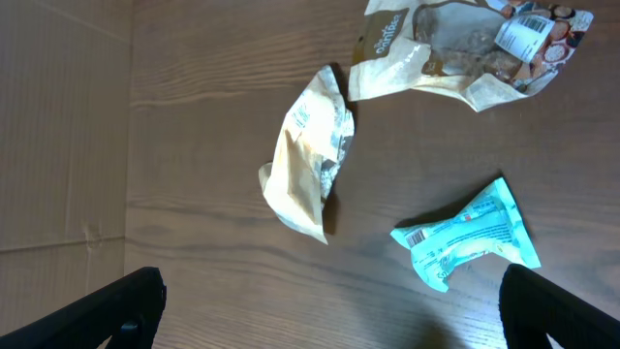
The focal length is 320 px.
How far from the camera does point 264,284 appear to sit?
18.06 inches

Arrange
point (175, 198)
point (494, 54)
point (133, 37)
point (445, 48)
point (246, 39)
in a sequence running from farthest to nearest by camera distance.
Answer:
point (133, 37) > point (175, 198) > point (246, 39) > point (445, 48) > point (494, 54)

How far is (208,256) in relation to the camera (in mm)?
510

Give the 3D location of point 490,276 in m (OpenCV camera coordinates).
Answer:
(0.188, 0.107, 0.329)

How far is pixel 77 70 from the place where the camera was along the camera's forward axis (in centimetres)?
54.8

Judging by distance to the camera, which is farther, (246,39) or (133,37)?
(133,37)

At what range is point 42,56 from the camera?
50.6 centimetres

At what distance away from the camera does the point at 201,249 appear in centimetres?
51.9

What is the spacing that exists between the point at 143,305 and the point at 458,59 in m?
0.344

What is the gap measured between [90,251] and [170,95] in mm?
321

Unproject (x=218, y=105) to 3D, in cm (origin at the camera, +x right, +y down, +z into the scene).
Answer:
(-15.2, -11.4, 51.1)

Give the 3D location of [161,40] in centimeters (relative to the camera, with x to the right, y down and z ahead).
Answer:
(-28.2, -25.2, 58.2)

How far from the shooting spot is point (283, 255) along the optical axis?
0.446 meters

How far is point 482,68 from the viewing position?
0.300 metres

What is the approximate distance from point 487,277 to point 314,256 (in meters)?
0.205

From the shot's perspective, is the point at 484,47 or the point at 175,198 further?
the point at 175,198

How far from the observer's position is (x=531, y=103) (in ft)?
1.039

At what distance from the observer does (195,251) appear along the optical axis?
0.525m

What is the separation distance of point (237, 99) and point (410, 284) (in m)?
0.360

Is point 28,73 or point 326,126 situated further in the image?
point 28,73

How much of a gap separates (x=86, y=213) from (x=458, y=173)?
2.016ft

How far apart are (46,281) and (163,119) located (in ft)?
1.091

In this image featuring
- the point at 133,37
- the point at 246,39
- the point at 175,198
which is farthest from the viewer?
the point at 133,37
